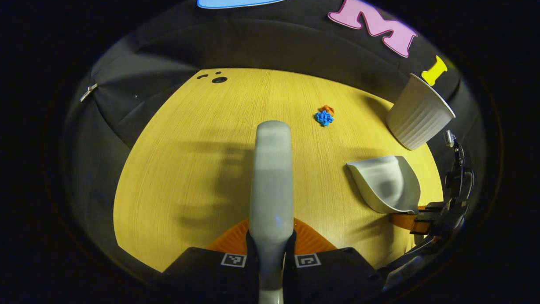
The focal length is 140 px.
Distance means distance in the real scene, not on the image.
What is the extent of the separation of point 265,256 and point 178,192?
0.196m

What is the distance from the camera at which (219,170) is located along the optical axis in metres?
0.234

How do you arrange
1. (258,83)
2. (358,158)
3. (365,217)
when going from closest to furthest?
(365,217), (358,158), (258,83)

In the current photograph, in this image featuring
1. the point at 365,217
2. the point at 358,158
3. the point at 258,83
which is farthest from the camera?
the point at 258,83

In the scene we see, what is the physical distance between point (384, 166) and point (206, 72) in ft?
2.353

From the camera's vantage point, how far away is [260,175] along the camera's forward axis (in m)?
0.122

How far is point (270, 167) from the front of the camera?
12.6 centimetres

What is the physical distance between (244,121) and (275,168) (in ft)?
0.694

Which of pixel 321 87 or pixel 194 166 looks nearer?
pixel 194 166

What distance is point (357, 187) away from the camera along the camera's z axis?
23.9cm

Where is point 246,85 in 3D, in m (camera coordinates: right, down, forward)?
(-0.075, -0.240, 0.399)

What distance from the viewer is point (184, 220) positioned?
0.175 metres

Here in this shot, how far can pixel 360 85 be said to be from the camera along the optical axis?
1.525 ft

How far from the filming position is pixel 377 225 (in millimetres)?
190

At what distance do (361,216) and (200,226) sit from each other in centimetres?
29.4

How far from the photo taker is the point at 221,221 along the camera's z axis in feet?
0.610

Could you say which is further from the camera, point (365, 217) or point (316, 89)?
point (316, 89)

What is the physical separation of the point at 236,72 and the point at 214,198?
0.503 m

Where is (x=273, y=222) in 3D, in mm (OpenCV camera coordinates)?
(3, 63, 99)

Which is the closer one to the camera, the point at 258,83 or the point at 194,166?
the point at 194,166

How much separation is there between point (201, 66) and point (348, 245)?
784mm

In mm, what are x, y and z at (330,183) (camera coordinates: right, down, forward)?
(115, 67, 246)

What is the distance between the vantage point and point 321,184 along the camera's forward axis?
24.3 cm
